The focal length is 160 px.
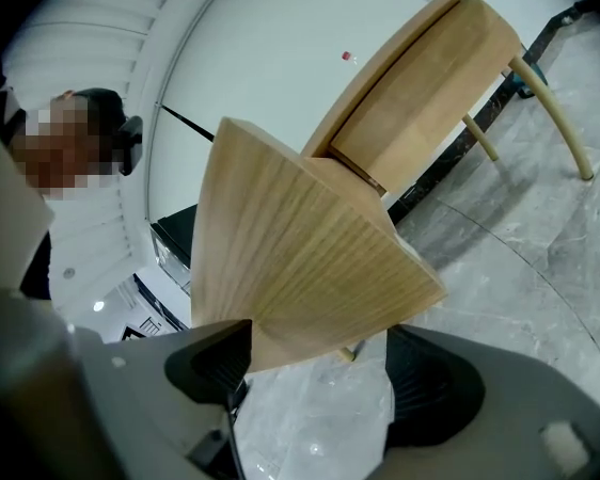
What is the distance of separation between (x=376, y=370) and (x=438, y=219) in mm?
641

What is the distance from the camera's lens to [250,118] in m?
1.06

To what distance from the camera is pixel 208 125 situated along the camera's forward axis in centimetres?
118.8

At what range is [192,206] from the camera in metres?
0.92

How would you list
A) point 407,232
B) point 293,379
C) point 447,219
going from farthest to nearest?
point 407,232
point 293,379
point 447,219

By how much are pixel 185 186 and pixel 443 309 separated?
217.0cm

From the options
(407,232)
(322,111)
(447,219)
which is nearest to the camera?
(447,219)

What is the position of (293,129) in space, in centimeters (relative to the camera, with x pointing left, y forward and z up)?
(6.2, 100.8, 77.3)

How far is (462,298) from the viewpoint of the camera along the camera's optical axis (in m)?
0.25

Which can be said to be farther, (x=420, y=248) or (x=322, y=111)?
(x=322, y=111)

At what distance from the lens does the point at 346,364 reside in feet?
1.46

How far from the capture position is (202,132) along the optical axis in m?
1.21

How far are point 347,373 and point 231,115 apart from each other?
1746mm

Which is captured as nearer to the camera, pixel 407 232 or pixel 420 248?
pixel 420 248

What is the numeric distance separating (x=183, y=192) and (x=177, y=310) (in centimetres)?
305.5

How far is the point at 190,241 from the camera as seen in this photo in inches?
30.32

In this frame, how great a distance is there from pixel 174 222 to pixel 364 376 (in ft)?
3.55

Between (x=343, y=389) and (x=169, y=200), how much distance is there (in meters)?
2.45

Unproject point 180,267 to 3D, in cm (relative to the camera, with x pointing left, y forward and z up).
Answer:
(61.5, 73.5, -13.5)

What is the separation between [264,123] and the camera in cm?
104.9

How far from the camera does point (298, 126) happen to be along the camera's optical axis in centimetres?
98.5

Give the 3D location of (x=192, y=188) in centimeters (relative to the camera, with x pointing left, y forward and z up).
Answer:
(112.8, 150.8, 53.9)

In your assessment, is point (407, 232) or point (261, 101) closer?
point (407, 232)
